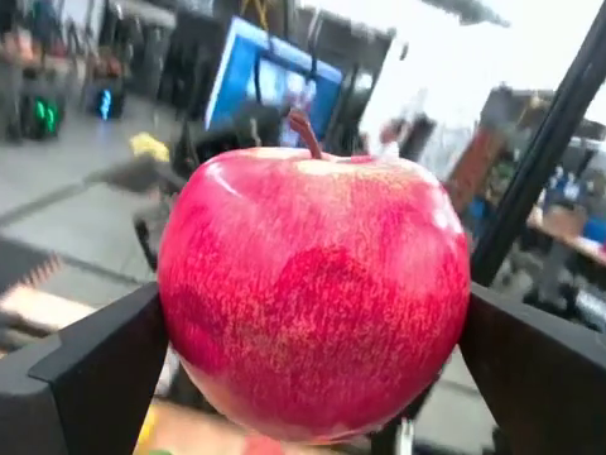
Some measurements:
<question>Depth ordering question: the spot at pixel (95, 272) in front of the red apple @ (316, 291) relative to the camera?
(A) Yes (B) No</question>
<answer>(B)</answer>
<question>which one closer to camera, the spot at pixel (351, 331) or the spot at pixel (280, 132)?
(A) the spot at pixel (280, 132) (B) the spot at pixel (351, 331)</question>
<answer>(B)</answer>
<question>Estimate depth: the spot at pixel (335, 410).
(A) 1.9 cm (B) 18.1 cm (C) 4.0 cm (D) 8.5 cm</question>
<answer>(D)</answer>
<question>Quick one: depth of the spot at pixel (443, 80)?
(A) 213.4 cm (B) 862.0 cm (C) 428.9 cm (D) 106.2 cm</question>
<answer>(C)</answer>
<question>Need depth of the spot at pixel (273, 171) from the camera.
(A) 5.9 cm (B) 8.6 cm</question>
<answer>(B)</answer>
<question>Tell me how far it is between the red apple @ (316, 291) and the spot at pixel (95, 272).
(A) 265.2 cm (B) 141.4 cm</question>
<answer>(A)</answer>
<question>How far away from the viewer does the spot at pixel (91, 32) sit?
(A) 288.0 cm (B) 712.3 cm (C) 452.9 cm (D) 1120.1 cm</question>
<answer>(C)</answer>
